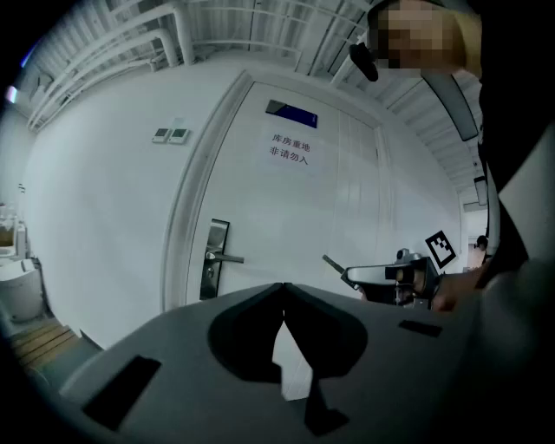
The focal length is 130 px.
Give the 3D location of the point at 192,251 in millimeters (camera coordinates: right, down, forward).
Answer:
(-335, 120, 452)

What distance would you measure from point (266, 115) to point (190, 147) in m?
0.404

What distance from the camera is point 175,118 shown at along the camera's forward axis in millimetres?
462

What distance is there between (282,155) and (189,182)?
411mm

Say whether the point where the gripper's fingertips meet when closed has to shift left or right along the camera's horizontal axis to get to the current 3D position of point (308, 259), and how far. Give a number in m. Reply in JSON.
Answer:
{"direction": "right", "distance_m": 0.118}

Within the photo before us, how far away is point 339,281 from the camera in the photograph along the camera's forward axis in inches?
21.89

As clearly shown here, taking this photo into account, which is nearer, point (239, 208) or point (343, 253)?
point (239, 208)

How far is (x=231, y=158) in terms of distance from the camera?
51.5 cm

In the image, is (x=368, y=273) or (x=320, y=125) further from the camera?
(x=320, y=125)

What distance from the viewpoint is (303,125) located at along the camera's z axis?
0.599m

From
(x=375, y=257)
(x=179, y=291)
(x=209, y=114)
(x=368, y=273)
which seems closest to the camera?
(x=368, y=273)

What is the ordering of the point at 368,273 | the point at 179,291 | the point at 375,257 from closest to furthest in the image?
the point at 368,273, the point at 179,291, the point at 375,257

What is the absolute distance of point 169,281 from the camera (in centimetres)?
39.8

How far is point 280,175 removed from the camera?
549 mm

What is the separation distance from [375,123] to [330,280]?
1119 millimetres

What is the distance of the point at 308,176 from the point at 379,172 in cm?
52.4

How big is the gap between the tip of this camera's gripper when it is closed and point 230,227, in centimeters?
42.9

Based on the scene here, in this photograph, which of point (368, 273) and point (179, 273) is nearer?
point (368, 273)

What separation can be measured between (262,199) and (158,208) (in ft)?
1.434

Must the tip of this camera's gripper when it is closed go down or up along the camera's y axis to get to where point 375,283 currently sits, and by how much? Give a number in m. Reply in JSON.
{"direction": "down", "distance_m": 0.042}

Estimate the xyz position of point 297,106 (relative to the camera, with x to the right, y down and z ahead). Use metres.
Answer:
(0.110, -0.660, 0.609)

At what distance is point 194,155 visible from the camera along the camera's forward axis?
45.5 centimetres

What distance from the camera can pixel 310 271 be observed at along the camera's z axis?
0.536 m

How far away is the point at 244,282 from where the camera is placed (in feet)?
1.577

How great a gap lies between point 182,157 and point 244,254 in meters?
0.494

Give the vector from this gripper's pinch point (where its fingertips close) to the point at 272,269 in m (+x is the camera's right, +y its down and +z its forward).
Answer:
(-0.032, 0.143, 0.397)

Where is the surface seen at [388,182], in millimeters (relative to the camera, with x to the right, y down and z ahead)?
(709, -245, 680)
